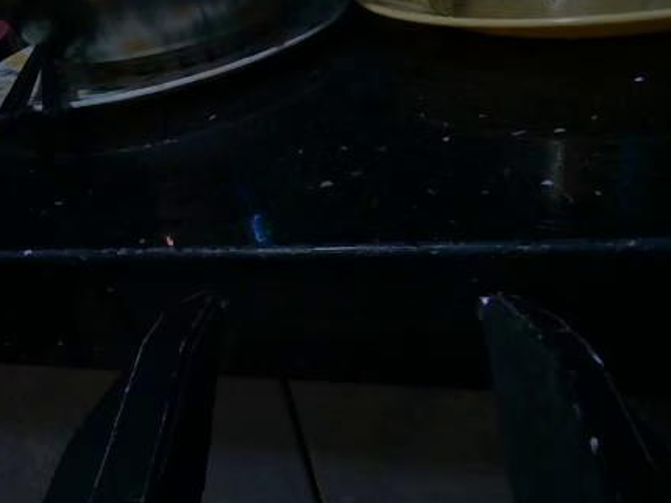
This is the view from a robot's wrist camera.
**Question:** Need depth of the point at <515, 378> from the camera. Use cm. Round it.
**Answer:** 9 centimeters

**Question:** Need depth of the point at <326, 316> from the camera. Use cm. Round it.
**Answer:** 18 centimeters

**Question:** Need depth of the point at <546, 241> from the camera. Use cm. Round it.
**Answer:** 15 centimeters

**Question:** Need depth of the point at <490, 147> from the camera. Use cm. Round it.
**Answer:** 19 centimeters

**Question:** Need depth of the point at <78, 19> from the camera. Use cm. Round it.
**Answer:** 26 centimeters

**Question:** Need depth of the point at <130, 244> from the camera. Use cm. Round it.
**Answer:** 19 centimeters

